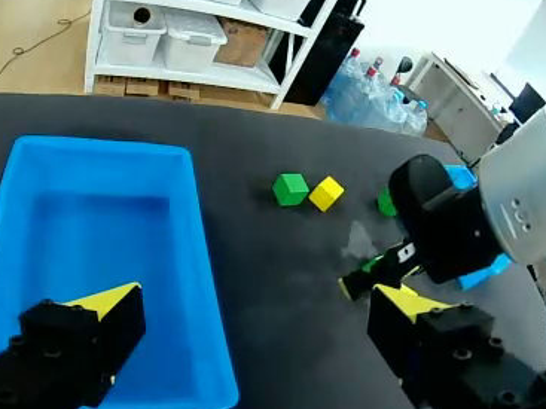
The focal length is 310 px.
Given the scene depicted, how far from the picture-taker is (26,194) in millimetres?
227

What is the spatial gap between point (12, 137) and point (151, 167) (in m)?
0.19

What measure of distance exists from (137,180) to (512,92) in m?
3.88

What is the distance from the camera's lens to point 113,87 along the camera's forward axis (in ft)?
4.49

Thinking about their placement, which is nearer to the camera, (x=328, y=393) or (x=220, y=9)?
(x=328, y=393)

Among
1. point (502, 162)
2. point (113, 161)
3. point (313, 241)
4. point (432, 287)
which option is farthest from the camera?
point (432, 287)

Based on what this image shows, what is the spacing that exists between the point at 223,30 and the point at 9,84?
47.16 inches

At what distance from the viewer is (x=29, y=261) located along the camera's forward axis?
0.21 metres

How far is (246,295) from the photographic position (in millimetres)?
304

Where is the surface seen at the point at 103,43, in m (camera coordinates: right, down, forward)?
(-0.824, -0.769, 1.214)

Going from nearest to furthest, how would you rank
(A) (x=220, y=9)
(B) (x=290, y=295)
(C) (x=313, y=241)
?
(B) (x=290, y=295), (C) (x=313, y=241), (A) (x=220, y=9)

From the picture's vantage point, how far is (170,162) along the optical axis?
28.4 cm

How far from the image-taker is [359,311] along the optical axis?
13.78 inches

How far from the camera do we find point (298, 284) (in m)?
0.34

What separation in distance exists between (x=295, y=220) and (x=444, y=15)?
2.80m

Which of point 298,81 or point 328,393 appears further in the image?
point 298,81

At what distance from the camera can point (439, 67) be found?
256.4 cm

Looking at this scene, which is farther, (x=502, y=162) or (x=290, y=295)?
(x=290, y=295)

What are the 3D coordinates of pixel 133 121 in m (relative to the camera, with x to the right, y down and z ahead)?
(-0.183, -0.107, 0.371)

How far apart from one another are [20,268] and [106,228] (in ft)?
0.32

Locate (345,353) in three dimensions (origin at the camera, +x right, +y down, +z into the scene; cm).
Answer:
(8.0, 16.3, 30.9)

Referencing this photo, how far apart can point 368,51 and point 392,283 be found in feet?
7.97

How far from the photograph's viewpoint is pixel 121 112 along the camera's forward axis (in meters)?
0.37
